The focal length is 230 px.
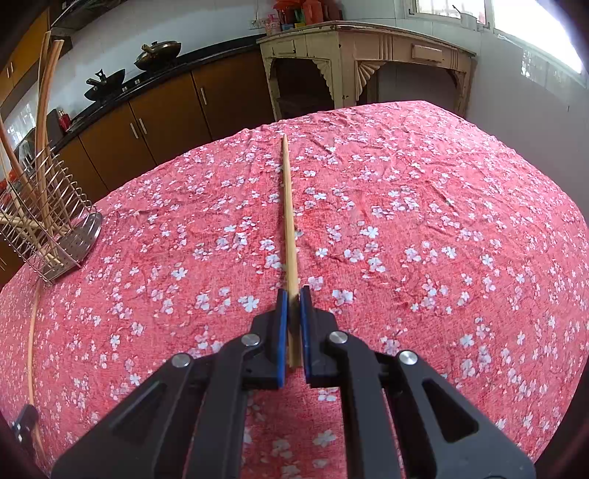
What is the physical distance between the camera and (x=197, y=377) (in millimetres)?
63

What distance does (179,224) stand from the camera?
0.184 m

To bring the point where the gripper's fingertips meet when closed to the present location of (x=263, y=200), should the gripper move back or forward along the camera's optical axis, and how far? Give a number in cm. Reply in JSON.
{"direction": "forward", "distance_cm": 6.0}

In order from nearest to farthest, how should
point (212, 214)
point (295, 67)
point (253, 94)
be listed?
point (212, 214)
point (295, 67)
point (253, 94)

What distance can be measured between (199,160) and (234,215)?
5.18 inches

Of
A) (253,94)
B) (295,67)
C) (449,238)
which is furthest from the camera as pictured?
(253,94)

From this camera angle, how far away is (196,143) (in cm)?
114.8

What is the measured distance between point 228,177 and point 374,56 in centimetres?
59.0

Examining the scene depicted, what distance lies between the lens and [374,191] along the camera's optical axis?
18.2 centimetres

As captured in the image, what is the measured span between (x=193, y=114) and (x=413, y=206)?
1.255m

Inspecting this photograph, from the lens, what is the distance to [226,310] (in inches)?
5.00

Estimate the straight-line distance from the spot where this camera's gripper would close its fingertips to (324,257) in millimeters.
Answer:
35

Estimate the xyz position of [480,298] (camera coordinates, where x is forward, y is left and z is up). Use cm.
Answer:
(10.6, -12.2, -3.8)

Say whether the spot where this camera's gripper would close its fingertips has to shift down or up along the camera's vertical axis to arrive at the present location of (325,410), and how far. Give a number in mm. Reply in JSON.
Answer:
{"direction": "down", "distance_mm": 45}

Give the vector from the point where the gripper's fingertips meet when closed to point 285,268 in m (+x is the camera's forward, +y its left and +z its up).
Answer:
(0.013, 0.006, 0.019)

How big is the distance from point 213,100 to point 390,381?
4.372 ft

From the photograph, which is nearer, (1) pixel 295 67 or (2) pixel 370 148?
(2) pixel 370 148

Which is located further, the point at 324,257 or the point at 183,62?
the point at 183,62

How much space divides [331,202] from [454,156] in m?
0.185

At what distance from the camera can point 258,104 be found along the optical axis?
1.138 meters

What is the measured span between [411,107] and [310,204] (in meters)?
0.349

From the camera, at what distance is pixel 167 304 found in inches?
5.21

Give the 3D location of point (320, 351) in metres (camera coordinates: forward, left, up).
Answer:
(0.076, -0.010, -0.041)

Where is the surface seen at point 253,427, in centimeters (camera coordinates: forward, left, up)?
(8.2, 2.0, -9.2)

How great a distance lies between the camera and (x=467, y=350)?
0.290ft

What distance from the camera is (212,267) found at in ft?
0.489

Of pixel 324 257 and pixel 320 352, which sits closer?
pixel 320 352
